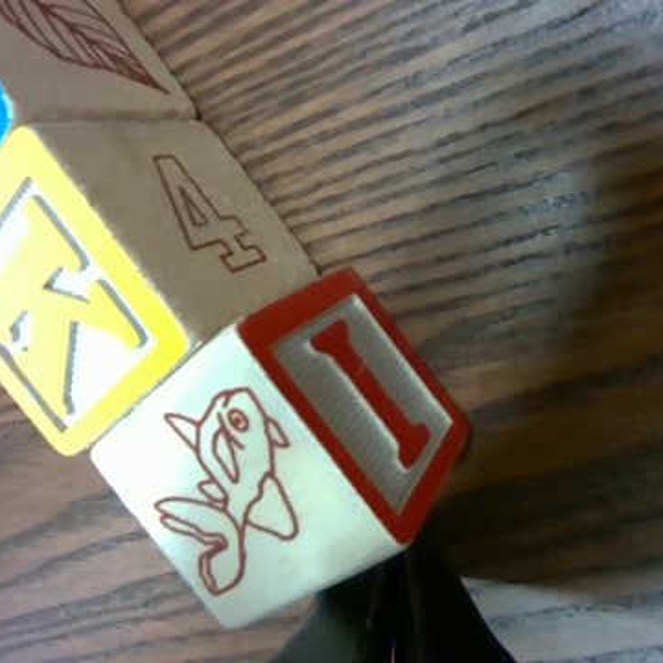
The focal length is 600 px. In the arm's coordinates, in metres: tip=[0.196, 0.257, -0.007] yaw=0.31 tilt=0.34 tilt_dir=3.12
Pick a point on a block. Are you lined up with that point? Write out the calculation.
Block: pixel (275, 463)
Where the gripper would land: (399, 529)
Error right in the image ~ -0.006 m
Error up in the image ~ 0.028 m
Image right, in the arm's axes = (cos(yaw), sin(yaw)) = (cos(0.31), sin(0.31)) = (0.952, 0.305)
Image up, in the arm's axes = (-sin(yaw), cos(yaw)) = (-0.305, 0.952)
Move = error right * image right + error up * image up = -0.006 * (0.952, 0.305) + 0.028 * (-0.305, 0.952) = (-0.014, 0.025) m
Goal = tip + move = (0.196, 0.257) + (-0.014, 0.025) = (0.182, 0.282) m
Distance to move = sqrt((-0.014)**2 + 0.025**2) = 0.029 m
Lined up (within 0.02 m)? 0.029 >= 0.02, so no
